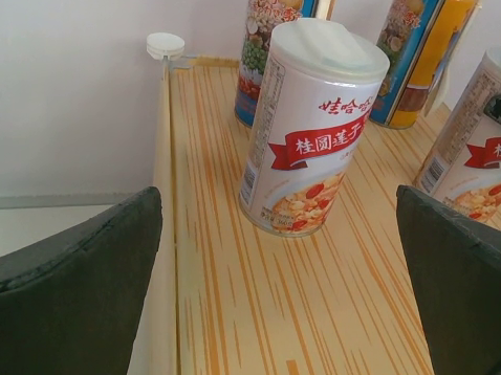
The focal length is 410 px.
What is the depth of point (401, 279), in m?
0.26
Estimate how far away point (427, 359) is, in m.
0.21
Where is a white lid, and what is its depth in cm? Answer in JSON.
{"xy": [309, 44], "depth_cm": 21.2}
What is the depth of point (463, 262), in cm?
9.4
